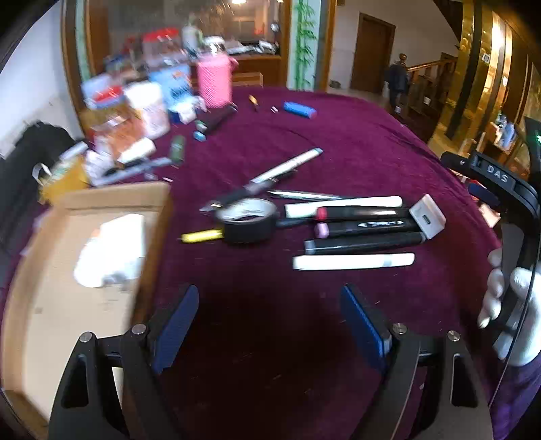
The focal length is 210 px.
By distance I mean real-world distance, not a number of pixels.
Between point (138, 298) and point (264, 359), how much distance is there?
0.338 feet

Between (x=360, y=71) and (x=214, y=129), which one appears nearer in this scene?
(x=214, y=129)

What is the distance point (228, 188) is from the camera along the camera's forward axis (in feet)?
0.800

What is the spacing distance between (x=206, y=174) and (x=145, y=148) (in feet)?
0.460

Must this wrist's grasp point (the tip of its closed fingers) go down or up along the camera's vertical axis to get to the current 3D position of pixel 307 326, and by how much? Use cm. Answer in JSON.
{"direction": "down", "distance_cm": 4.2}

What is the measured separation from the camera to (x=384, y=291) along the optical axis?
163 millimetres

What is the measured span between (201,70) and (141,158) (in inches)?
10.45

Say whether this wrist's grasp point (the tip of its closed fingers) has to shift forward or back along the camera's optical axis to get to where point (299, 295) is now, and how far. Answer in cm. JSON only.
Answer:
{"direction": "forward", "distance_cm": 3.2}

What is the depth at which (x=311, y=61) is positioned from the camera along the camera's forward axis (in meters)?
0.994

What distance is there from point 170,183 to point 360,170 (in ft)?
0.894

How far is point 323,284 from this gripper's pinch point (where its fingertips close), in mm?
62

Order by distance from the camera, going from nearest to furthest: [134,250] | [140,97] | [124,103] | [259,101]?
[134,250], [124,103], [140,97], [259,101]

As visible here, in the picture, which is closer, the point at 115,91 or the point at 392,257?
the point at 392,257

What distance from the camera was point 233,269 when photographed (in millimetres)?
176

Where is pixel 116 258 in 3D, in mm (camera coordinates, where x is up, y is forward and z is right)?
(-27, 145, -135)

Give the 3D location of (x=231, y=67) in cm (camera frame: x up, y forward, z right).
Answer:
(38.7, 38.8, -9.2)

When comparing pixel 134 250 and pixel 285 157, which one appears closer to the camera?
pixel 134 250

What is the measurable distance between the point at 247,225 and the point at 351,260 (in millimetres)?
99

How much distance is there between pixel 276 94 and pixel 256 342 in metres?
0.612

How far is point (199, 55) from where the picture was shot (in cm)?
34.1

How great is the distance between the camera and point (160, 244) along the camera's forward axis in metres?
0.177

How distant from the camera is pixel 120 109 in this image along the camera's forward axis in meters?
0.231

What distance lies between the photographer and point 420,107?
2.180 m

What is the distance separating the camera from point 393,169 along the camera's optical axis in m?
0.295

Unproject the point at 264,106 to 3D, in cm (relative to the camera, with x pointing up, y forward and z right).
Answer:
(29.2, 44.3, -1.2)

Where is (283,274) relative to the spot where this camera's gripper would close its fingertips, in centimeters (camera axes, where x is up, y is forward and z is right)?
(-0.5, 4.4, 1.3)

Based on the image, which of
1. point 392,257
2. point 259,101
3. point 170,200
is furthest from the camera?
point 259,101
